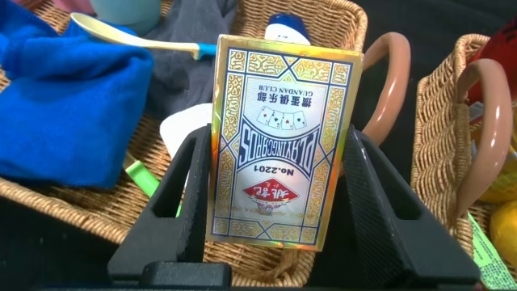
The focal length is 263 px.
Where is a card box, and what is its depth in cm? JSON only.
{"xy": [278, 141], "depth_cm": 12.3}
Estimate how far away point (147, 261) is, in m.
0.073
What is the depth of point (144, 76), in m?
0.207
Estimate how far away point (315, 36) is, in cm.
30.3
